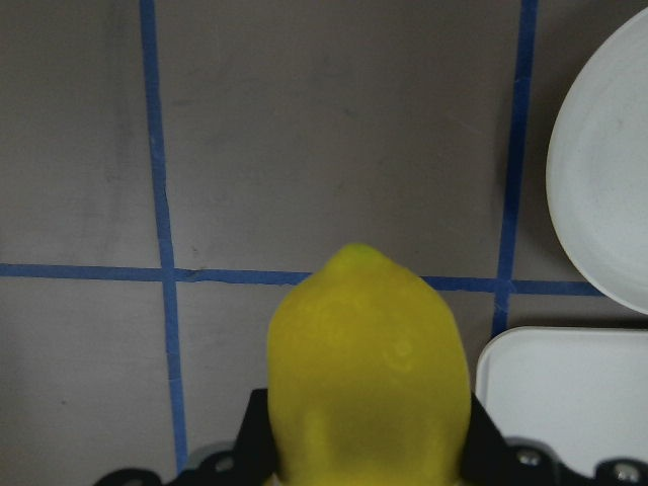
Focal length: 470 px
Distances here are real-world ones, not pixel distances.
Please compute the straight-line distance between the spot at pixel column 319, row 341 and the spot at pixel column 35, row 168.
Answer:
About 30.1 centimetres
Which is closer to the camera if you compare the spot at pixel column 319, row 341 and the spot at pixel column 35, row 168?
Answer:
The spot at pixel column 319, row 341
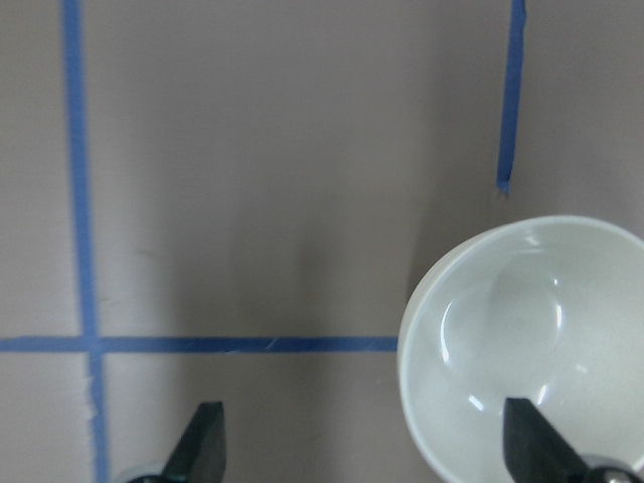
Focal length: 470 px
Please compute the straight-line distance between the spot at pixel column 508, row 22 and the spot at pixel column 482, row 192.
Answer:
About 10.0 centimetres
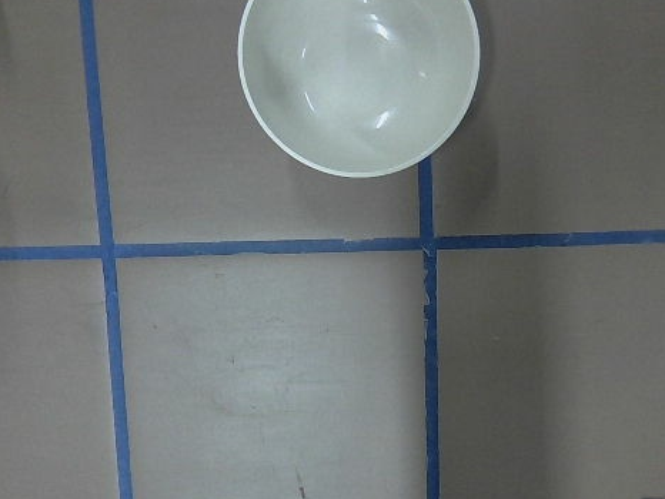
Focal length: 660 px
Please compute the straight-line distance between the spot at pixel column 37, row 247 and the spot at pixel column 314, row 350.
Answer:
About 22.1 centimetres
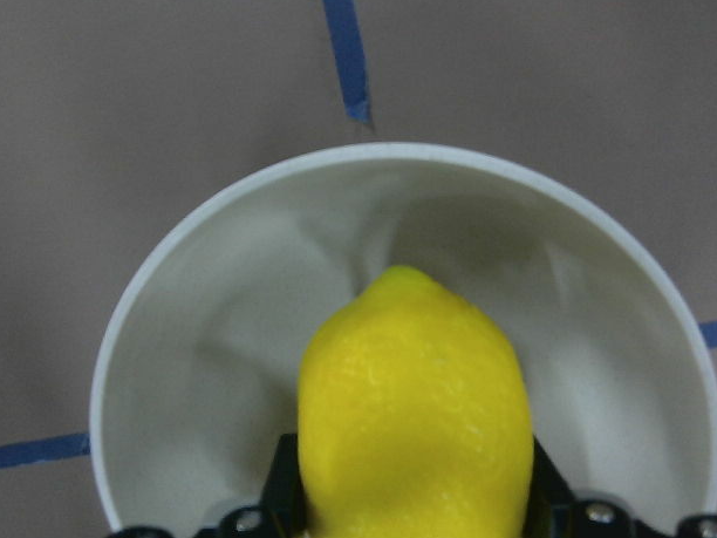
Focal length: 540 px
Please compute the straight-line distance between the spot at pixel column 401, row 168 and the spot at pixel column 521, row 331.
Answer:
About 8.5 centimetres
